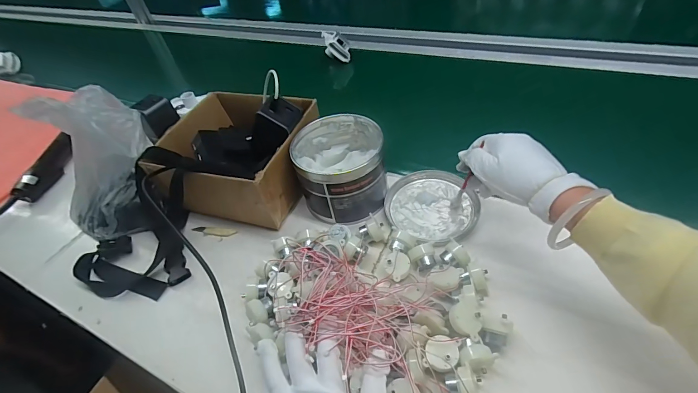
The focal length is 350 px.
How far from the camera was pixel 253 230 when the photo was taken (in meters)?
0.519

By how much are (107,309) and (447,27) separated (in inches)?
101.58

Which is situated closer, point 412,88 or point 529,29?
point 412,88

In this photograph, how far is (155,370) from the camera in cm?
39.4

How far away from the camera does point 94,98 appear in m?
0.479

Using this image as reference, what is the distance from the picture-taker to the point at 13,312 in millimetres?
1020

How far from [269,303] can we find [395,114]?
771mm

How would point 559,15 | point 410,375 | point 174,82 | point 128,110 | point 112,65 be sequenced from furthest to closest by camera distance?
point 559,15 → point 174,82 → point 112,65 → point 128,110 → point 410,375

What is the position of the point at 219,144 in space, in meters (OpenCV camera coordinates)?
(-0.189, -0.075, 0.507)

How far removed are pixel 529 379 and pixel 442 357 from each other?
0.087 m

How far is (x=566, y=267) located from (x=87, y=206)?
682 millimetres

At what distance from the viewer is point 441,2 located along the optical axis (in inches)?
93.02

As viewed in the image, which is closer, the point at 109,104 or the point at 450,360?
the point at 450,360

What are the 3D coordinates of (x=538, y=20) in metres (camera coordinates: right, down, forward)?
(1.155, -1.075, 2.123)

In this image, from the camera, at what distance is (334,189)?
446 millimetres

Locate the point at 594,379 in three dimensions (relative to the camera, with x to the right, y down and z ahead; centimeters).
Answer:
(23.4, 17.4, 33.1)

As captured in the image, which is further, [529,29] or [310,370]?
[529,29]

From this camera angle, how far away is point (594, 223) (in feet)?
0.968

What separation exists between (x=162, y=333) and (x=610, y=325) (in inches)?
19.88

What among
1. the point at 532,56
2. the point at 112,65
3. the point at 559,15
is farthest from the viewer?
the point at 559,15

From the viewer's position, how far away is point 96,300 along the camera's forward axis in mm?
475

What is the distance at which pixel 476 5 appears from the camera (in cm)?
225.0

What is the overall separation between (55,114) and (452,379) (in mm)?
535
